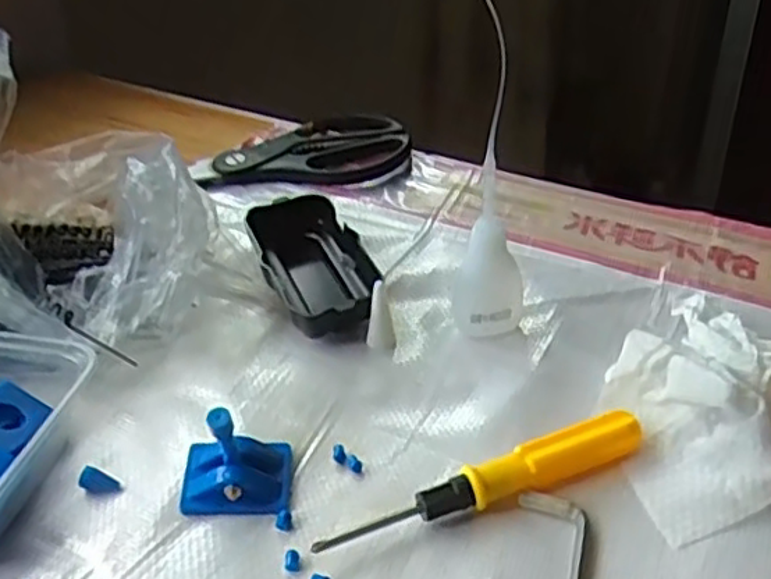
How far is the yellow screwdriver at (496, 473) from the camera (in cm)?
33.3
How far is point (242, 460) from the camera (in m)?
0.321
